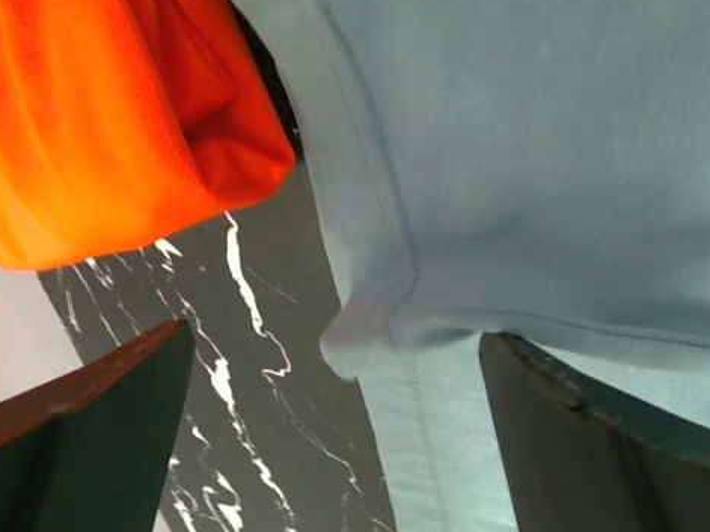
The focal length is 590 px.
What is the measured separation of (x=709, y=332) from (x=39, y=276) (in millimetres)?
299

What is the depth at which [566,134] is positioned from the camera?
142mm

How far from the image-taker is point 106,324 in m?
0.30

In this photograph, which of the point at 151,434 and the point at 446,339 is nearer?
the point at 151,434

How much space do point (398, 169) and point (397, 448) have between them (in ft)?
0.39

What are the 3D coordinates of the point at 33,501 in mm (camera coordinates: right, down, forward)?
(-41, 30, 74)

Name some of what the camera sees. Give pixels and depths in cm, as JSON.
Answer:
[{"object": "orange cloth", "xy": [55, 76], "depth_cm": 15.2}]

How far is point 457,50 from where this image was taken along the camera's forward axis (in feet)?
0.48

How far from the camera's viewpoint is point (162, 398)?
12.6 centimetres

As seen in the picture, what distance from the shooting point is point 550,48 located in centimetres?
13.5

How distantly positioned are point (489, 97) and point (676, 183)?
4.8cm

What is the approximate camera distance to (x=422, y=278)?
0.577 ft

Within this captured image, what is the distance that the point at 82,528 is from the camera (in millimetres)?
88

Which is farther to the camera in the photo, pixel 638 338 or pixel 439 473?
pixel 439 473

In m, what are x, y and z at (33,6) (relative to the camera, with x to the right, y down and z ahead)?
(-0.082, -0.066, 0.146)

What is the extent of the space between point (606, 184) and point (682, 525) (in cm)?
9.5

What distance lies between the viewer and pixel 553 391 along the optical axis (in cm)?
10.3

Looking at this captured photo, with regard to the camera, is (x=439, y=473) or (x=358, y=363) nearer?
(x=358, y=363)
